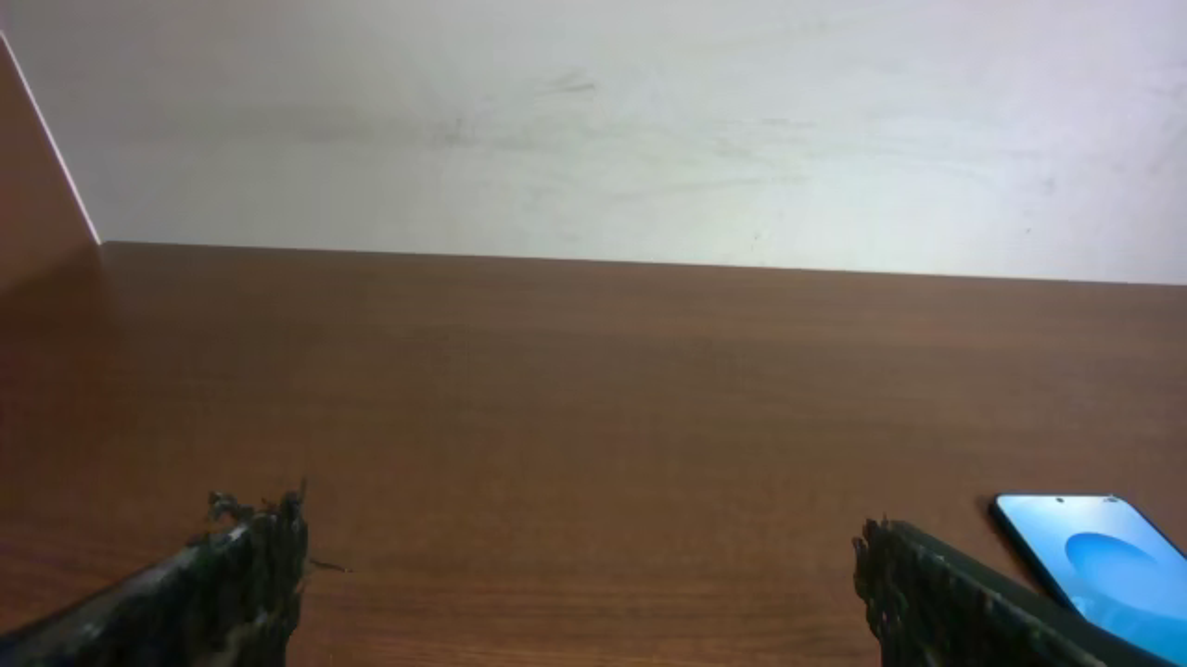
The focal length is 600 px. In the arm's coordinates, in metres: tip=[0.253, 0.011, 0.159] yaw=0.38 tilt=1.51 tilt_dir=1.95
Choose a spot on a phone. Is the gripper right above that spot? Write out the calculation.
Phone: at (1106, 564)
Going straight down, the gripper lands: below the picture
Offset right in the picture ≈ 0.256 m
Offset up in the picture ≈ 0.135 m
Picture right, in the arm's axes = (cos(yaw), sin(yaw)) = (cos(0.38), sin(0.38)) = (0.929, 0.371)
Picture up, in the arm's axes = (-sin(yaw), cos(yaw)) = (-0.371, 0.929)
Move = offset right × picture right + offset up × picture up = 0.256 × (0.929, 0.371) + 0.135 × (-0.371, 0.929) = (0.188, 0.220) m
Goal = tip + move = (0.253, 0.011) + (0.188, 0.220) = (0.441, 0.231) m
Length of the move = √(0.188² + 0.220²) = 0.289 m
Lined up (within 0.02 m)? 0.289 ≥ 0.02, so no
